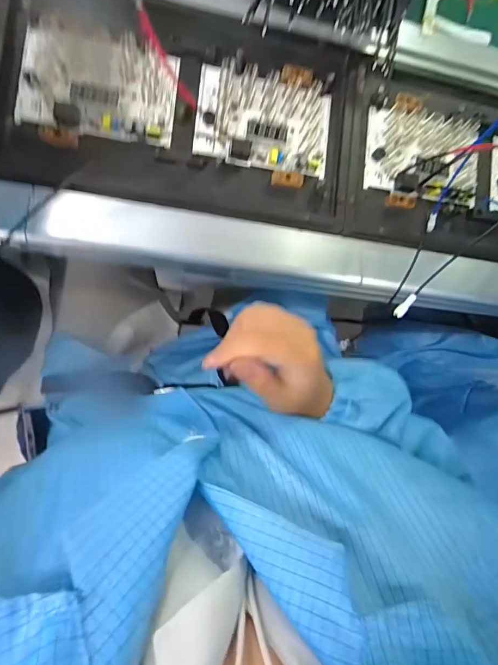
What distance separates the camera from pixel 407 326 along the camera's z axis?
28.79 inches

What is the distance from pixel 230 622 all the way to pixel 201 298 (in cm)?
43.7

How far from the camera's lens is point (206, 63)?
0.380m

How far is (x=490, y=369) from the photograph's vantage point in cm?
66.0

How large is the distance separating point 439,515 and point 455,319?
1.857 feet

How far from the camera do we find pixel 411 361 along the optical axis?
2.369ft

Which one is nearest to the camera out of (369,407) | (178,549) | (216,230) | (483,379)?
(178,549)

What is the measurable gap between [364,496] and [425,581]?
0.050 meters

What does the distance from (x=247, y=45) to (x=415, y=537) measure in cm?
45.1

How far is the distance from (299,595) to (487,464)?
48.2cm

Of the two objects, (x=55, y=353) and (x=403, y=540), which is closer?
(x=403, y=540)

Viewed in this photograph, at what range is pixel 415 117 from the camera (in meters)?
0.405

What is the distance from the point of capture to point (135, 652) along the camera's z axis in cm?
15.1

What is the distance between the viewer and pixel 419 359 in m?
0.718

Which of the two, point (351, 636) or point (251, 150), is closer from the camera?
point (351, 636)

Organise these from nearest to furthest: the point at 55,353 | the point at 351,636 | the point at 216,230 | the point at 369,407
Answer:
the point at 351,636 → the point at 369,407 → the point at 216,230 → the point at 55,353

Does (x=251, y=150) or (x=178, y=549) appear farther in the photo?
(x=251, y=150)

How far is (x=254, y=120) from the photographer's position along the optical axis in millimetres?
377

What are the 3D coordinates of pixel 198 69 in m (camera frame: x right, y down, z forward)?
(-0.050, -0.262, 0.378)

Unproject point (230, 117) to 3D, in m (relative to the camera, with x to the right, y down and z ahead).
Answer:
(-0.019, -0.216, 0.382)

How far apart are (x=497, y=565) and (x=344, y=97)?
41.9 cm

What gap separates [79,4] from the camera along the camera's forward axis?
35.1 cm

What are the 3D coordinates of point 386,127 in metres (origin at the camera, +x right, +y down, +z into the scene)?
(0.149, -0.222, 0.411)
